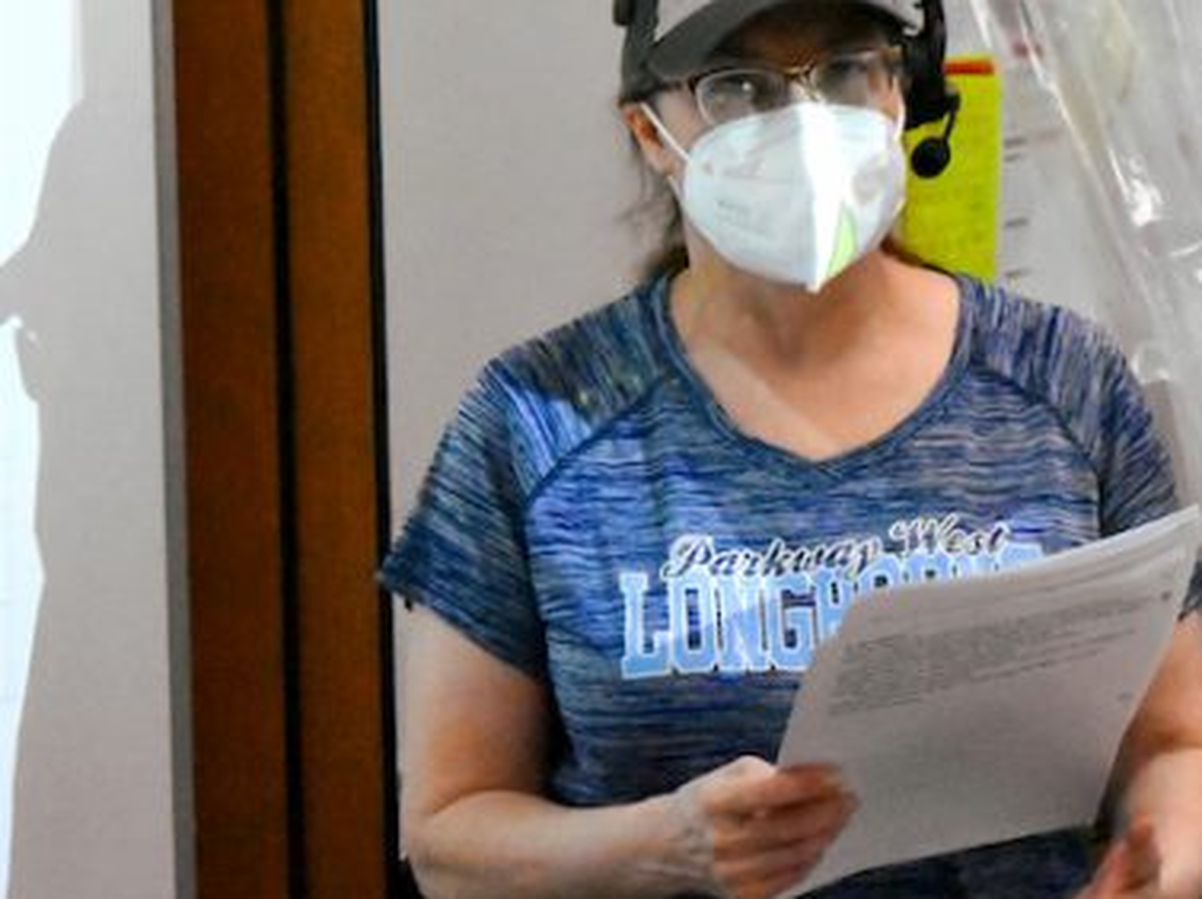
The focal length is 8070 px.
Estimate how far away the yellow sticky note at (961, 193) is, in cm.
522.5
